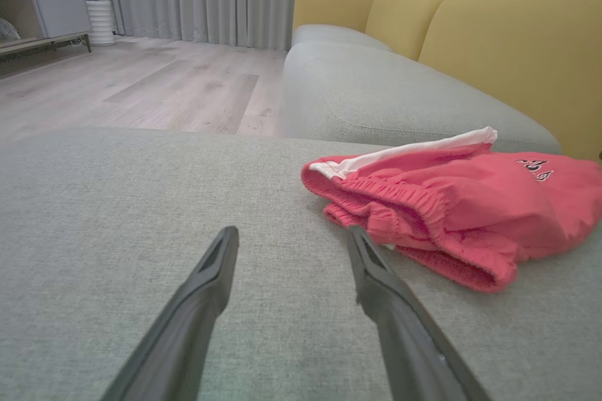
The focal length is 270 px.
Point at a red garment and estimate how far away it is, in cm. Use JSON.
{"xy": [477, 209], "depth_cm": 14.5}
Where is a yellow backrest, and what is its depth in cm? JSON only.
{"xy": [552, 53], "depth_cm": 65.1}
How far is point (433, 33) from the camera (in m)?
1.23
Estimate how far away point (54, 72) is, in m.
1.65
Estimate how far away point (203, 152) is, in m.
0.27
